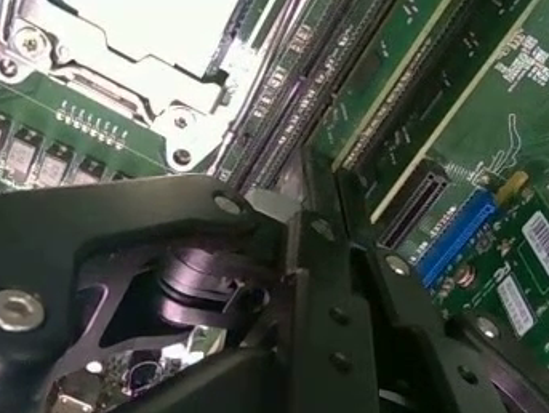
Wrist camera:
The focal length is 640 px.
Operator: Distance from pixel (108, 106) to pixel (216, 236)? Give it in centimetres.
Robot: 8.9 centimetres
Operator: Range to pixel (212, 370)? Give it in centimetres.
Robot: 8.4 centimetres
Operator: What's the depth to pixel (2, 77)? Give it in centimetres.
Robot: 18.4 centimetres
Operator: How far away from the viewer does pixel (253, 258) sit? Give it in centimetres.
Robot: 11.9 centimetres
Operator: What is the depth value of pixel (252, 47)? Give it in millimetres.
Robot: 174 millimetres
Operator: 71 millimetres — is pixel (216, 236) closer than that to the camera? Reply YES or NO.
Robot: NO
